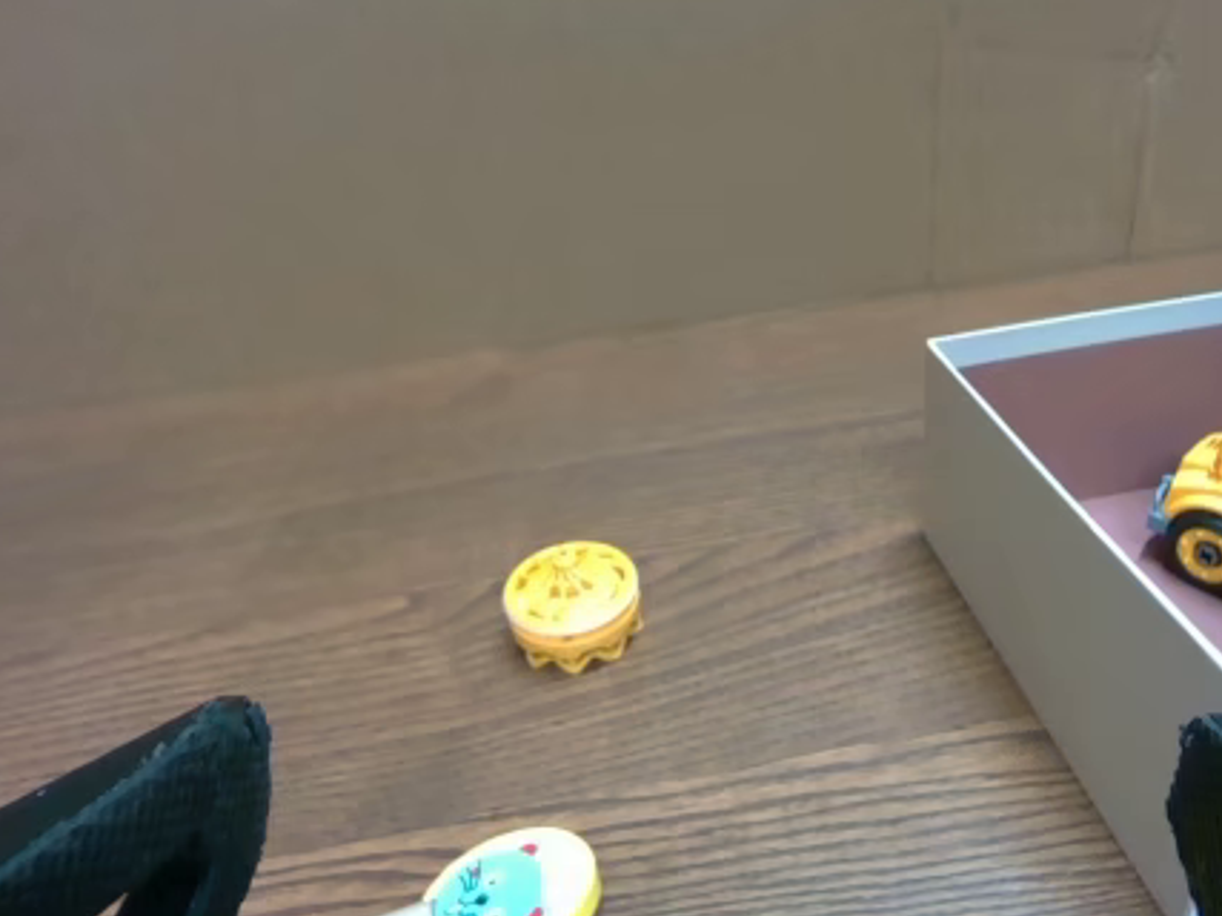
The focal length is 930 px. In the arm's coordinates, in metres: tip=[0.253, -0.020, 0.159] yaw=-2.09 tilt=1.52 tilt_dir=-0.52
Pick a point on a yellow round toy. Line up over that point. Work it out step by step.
Yellow round toy: at (573, 588)
Spot straight below the gripper: below the image
Offset right in the image ≈ -0.067 m
Offset up in the image ≈ 0.207 m
Image right, in the arm's axes = (cos(yaw), sin(yaw)) = (cos(-2.09), sin(-2.09)) = (-0.496, -0.868)
Image up, in the arm's axes = (-sin(yaw), cos(yaw)) = (0.868, -0.496)
Move = offset right × image right + offset up × image up = -0.067 × (-0.496, -0.868) + 0.207 × (0.868, -0.496) = (0.213, -0.045) m
New position = tip + move = (0.253, -0.020) + (0.213, -0.045) = (0.466, -0.065) m
Length of the move = √(0.213² + (-0.045)²) = 0.218 m
Already lined up (within 0.02 m)? 0.218 ≥ 0.02, so no
